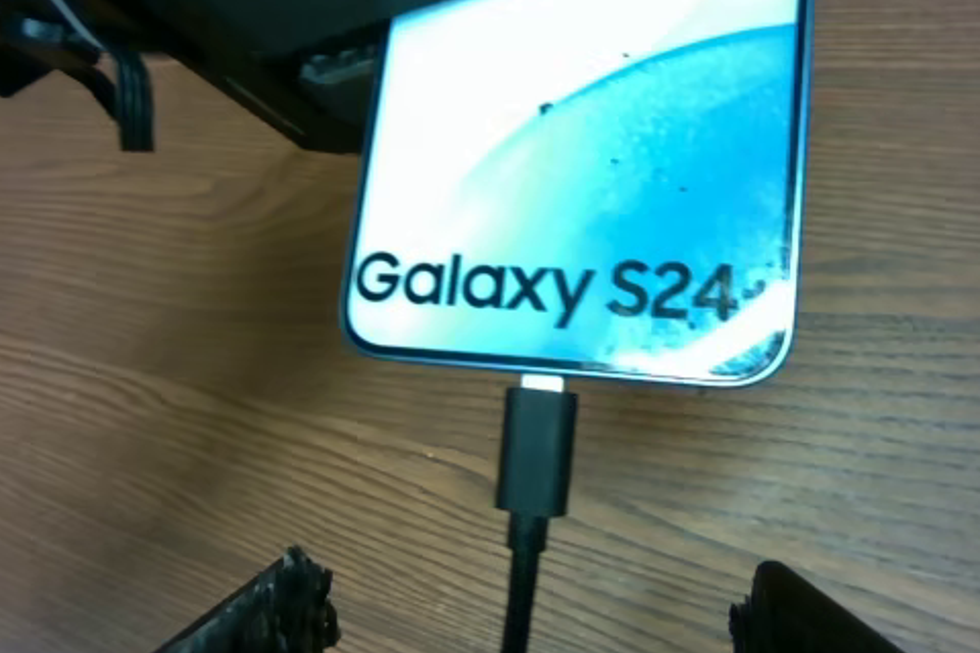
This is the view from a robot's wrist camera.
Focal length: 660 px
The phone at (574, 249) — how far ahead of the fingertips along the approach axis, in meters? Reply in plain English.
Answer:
About 0.030 metres.
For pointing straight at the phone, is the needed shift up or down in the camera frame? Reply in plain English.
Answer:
Move up in the image.
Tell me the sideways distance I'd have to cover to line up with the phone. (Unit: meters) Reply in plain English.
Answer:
Roughly 0.004 metres to the right for the phone.
